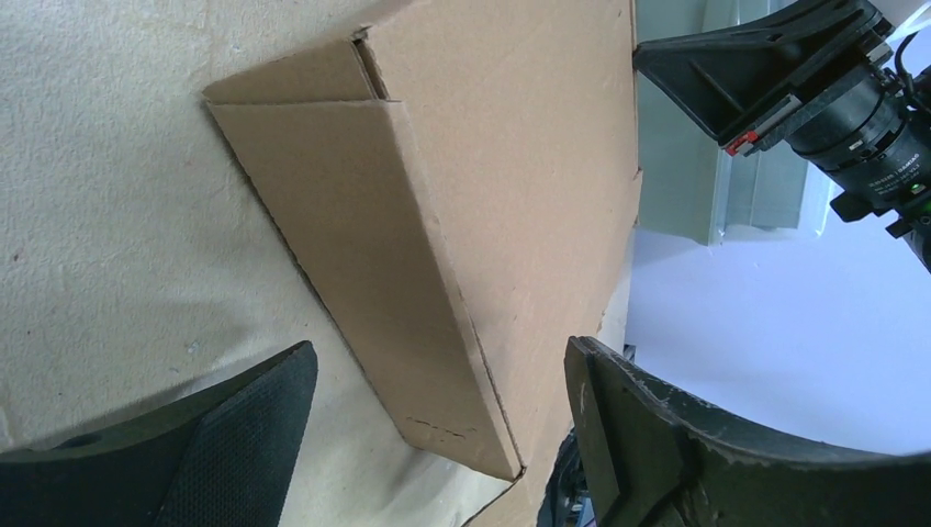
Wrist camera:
how far from the box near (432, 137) are the gripper tips right now
Roughly 2.5 in
